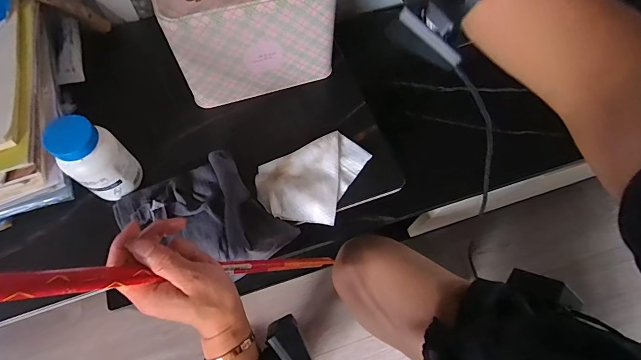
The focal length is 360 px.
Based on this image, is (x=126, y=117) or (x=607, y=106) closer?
(x=607, y=106)

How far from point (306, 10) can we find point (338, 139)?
16.2 cm

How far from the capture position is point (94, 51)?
0.533 m

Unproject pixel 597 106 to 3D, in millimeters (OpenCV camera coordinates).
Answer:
(186, -49, 244)

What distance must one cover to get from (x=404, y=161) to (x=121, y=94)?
474 millimetres

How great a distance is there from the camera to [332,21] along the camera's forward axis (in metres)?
0.441

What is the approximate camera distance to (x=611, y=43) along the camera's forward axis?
0.234 m

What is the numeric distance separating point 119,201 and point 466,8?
0.419 metres

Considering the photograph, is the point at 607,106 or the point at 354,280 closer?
the point at 607,106

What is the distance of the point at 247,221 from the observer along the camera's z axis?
16.45 inches

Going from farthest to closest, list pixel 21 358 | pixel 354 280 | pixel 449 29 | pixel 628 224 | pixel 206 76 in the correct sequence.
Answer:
pixel 21 358
pixel 354 280
pixel 206 76
pixel 449 29
pixel 628 224

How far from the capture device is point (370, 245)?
51.9 centimetres

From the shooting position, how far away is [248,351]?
0.327 m

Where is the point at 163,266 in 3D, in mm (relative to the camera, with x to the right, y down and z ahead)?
(-132, 73, 297)

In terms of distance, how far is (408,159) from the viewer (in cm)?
64.2

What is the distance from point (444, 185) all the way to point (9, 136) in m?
0.599

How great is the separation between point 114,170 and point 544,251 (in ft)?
2.596

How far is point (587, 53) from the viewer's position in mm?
241

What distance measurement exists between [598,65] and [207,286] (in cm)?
33.3

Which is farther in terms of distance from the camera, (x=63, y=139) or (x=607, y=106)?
(x=63, y=139)

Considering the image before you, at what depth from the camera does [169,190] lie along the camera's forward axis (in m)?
0.431

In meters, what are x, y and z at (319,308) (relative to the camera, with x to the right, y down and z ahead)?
(-0.004, 0.303, 0.838)

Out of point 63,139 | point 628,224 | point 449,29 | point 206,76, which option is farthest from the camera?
point 206,76
